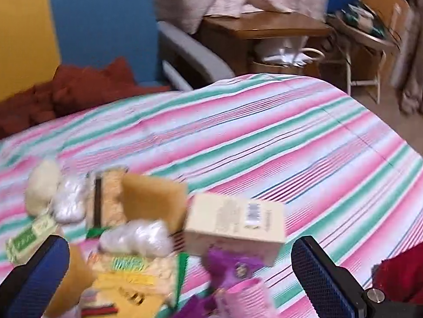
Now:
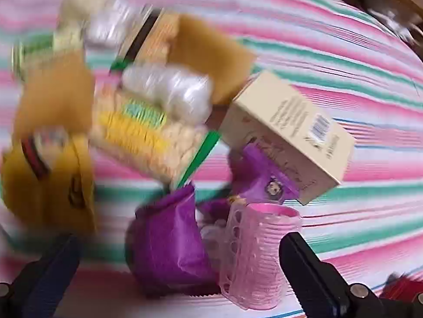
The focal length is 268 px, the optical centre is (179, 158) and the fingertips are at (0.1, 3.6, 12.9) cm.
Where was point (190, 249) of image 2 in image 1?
out of view
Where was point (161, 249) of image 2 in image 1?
out of view
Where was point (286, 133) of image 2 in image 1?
[230, 232]
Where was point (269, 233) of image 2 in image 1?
[248, 301]
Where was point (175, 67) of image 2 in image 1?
[135, 223]
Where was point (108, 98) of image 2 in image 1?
[97, 262]
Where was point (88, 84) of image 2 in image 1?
[80, 257]
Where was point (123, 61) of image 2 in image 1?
[93, 228]
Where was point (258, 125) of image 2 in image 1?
[209, 237]
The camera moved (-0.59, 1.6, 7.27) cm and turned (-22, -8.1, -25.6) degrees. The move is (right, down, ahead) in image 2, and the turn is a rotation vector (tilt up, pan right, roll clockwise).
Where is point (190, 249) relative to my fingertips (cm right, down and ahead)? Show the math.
Match in image 1: out of view, so can't triangulate
Depth ≈ 14.2 cm
Right of the camera ≈ 0.6 cm
Down from the camera ≈ 5.0 cm
From the fingertips = (right, down, depth) − fingertips = (0.6, 5.0, 14.2) − (0.1, 3.6, 12.9) = (0.5, 1.4, 1.3) cm
Between the fingers? maybe
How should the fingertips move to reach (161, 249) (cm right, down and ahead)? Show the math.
Match in image 1: out of view, so can't triangulate
Depth ≈ 14.3 cm
Right of the camera ≈ -1.0 cm
Down from the camera ≈ 5.1 cm
From the fingertips = (right, down, depth) − fingertips = (-1.0, 5.1, 14.3) − (0.1, 3.6, 12.9) = (-1.1, 1.5, 1.4) cm
Between the fingers? maybe
